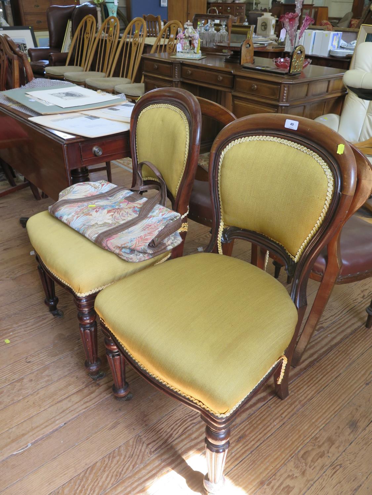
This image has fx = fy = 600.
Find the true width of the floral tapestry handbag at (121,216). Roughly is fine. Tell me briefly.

35 centimeters

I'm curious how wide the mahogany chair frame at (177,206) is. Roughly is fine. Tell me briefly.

It's about 43 centimeters across.

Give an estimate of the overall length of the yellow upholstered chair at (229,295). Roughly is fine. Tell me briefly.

Roughly 94 centimeters at its longest.

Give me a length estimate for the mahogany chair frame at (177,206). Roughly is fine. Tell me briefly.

Probably 85 centimeters.

